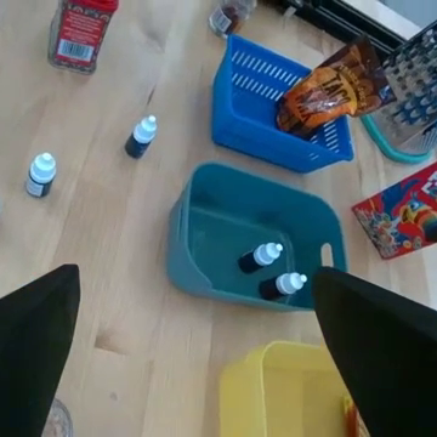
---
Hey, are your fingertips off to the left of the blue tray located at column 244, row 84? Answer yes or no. Yes.
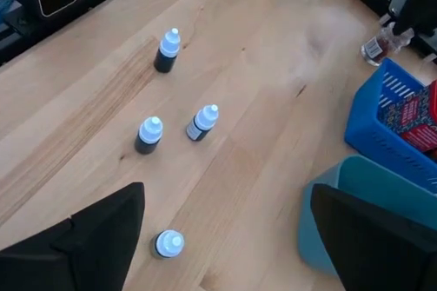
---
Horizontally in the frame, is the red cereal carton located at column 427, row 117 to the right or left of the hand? Right.
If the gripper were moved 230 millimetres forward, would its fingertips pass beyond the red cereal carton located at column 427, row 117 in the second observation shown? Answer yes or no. Yes.
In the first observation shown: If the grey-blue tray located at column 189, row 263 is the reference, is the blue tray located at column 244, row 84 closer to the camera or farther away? Farther.
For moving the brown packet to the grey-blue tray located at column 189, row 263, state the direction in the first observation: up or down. Down.
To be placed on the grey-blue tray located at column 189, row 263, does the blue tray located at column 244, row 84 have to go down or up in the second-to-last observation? Down.
